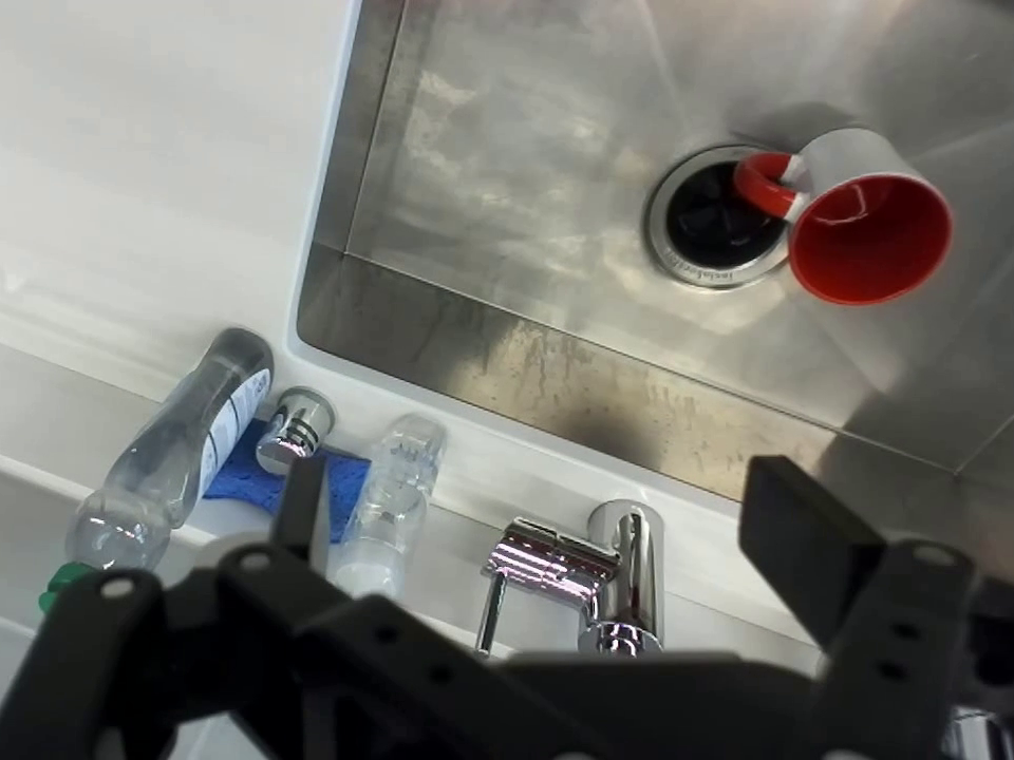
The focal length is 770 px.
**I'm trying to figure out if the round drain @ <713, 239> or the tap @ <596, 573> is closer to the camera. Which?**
the tap

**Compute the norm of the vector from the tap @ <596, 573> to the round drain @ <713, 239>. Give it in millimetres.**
291mm

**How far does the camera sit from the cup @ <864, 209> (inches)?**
21.6in

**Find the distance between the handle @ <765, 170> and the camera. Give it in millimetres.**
515mm

